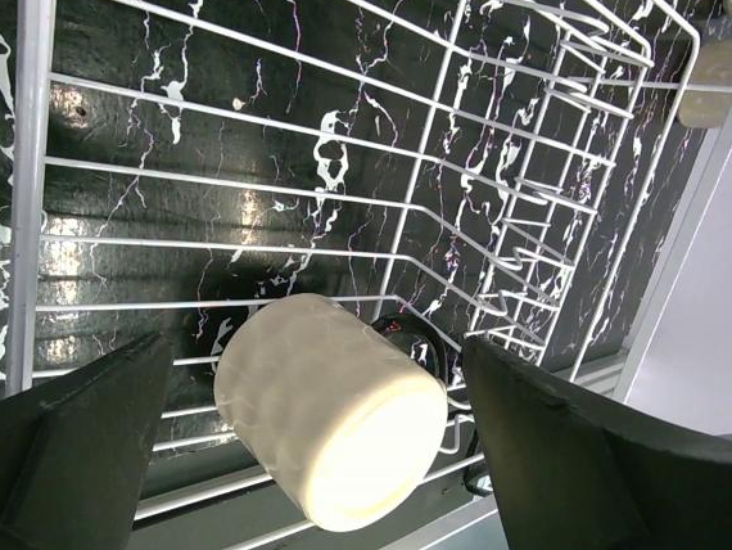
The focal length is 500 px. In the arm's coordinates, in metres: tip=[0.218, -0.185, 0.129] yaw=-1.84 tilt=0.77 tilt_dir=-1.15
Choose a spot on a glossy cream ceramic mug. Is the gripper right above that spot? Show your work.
Glossy cream ceramic mug: pixel (342, 416)
Spot straight below the gripper: (169, 237)
Offset right in the picture ≈ 0.023 m
Offset up in the picture ≈ -0.047 m
Picture right, in the arm's axes = (cos(yaw), sin(yaw)) = (cos(-1.84), sin(-1.84)) = (-0.266, -0.964)
Picture up, in the arm's axes = (-sin(yaw), cos(yaw)) = (0.964, -0.266)
Move = offset right * picture right + offset up * picture up = 0.023 * (-0.266, -0.964) + (-0.047) * (0.964, -0.266) = (-0.051, -0.010) m
New position = tip + move = (0.218, -0.185) + (-0.051, -0.010) = (0.167, -0.195) m
Length of the move = sqrt((-0.051)^2 + (-0.010)^2) = 0.052 m
Lined up (within 0.02 m)? 0.052 >= 0.02, so no
